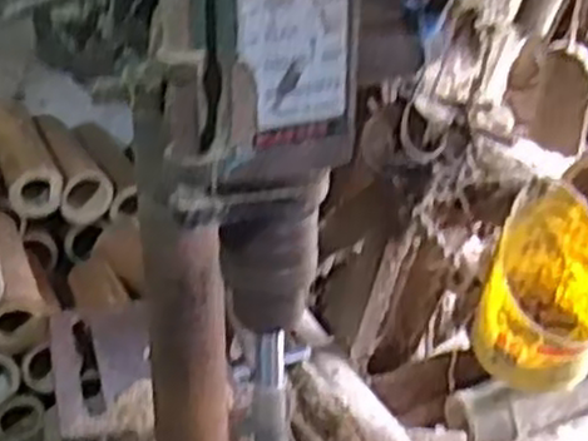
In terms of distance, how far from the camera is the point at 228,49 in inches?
12.38

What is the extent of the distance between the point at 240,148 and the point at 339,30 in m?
0.05

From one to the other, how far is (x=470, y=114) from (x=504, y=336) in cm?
17.3

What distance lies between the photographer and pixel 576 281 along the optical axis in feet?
2.53

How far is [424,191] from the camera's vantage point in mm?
713

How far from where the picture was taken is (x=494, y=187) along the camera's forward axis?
732 millimetres

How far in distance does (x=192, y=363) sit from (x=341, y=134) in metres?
0.23

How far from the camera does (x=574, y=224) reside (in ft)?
2.46

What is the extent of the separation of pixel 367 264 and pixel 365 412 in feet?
0.43

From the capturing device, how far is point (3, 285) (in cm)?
72.9

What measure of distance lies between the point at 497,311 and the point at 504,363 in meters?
0.05

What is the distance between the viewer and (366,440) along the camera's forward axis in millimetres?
787

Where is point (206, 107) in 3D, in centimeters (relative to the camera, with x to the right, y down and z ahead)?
(-3.3, -4.2, 34.3)

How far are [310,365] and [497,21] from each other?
0.36 metres

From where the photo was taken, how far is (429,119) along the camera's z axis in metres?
0.73

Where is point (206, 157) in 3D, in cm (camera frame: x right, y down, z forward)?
(-3.2, -2.3, 33.1)

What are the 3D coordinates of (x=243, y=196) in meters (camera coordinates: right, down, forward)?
(-0.019, -0.009, 0.345)

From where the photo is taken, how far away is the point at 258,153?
33.5 centimetres
